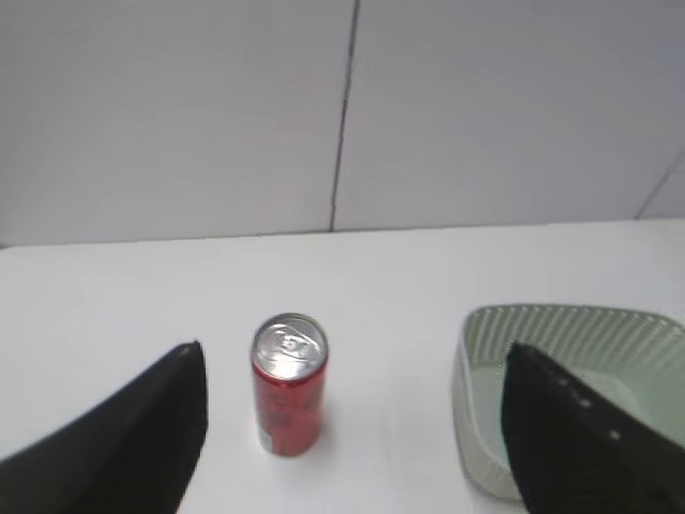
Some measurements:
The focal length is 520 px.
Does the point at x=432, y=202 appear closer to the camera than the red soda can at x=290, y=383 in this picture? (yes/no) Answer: no
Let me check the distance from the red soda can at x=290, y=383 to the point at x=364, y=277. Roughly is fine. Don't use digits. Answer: twenty-six centimetres
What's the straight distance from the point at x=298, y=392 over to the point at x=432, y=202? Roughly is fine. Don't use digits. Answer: thirty-eight centimetres
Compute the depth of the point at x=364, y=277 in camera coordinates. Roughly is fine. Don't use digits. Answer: sixty-one centimetres
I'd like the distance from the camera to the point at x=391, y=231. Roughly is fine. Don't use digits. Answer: sixty-seven centimetres
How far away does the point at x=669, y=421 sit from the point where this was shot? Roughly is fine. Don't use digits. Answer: forty-seven centimetres
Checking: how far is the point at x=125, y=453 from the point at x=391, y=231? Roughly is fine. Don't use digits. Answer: fifty-nine centimetres
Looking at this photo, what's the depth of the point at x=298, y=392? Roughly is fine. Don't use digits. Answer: thirty-seven centimetres
